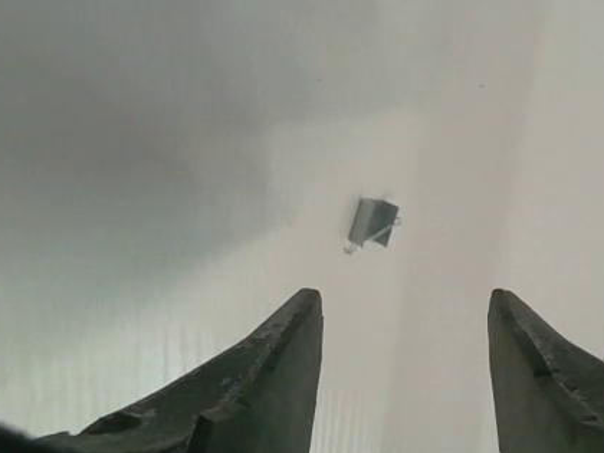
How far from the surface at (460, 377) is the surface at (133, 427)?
Roughly 24.0 cm.

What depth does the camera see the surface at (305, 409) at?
Roughly 11.8 cm.

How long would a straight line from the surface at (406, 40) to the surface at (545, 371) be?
Roughly 12.0 cm.

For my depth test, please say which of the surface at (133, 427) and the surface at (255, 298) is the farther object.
The surface at (255, 298).

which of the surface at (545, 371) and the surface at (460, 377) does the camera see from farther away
The surface at (460, 377).

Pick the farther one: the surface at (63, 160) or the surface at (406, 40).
The surface at (406, 40).

